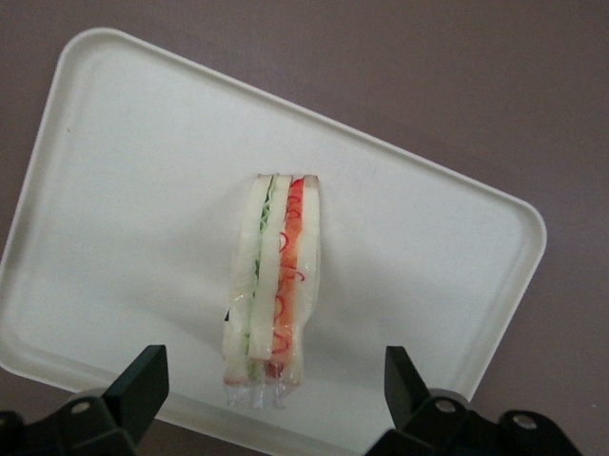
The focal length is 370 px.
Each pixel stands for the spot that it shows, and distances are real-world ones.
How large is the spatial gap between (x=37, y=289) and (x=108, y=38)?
191 mm

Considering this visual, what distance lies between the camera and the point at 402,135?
27.3cm

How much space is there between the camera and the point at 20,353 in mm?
282

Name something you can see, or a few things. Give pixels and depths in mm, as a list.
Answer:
- tray (143, 189): 269 mm
- sandwich (275, 284): 209 mm

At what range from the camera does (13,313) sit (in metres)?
0.28

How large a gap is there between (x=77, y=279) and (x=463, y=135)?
31.0 cm

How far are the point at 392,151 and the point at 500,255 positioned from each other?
0.393ft

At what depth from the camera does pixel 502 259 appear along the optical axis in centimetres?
29.0

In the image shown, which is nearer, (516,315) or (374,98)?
(374,98)

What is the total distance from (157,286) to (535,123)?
1.021 ft

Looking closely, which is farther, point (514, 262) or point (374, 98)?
point (514, 262)

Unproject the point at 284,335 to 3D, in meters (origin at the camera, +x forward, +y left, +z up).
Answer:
(0.205, 0.012, -0.057)

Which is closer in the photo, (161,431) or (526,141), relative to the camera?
(526,141)

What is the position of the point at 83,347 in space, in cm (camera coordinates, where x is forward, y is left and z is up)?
(28.5, 17.4, -8.9)

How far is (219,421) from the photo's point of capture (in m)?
0.30

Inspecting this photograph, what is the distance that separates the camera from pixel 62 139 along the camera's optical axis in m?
0.26

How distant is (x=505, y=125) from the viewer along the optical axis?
0.28 meters

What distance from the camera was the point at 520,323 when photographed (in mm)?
300
